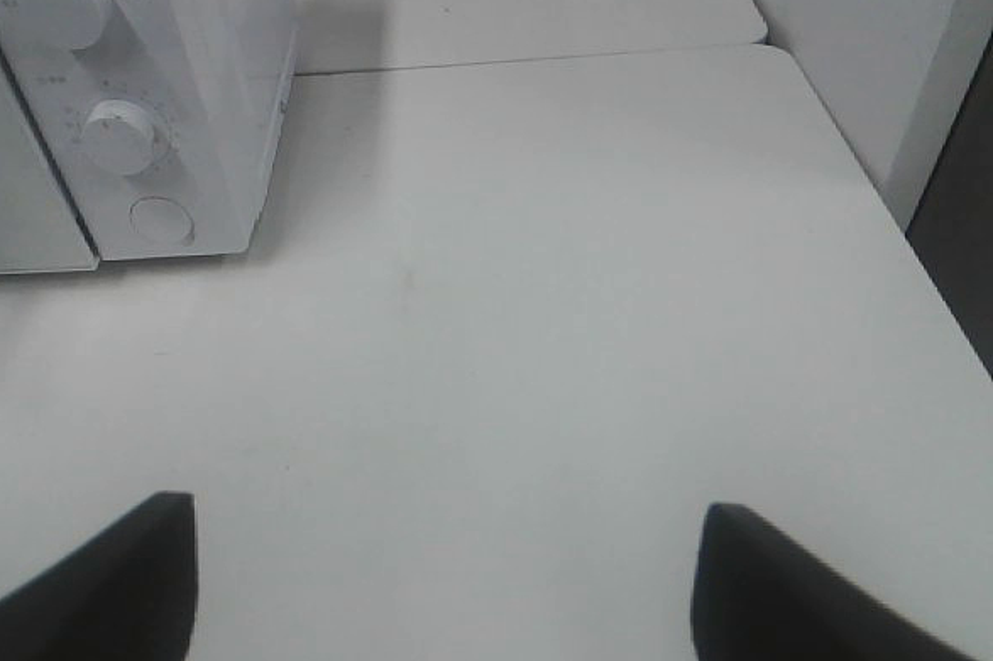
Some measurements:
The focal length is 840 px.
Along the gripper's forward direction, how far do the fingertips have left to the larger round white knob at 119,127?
Still 35.5 cm.
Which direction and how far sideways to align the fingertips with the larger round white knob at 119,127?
Maybe 16.5 cm left.
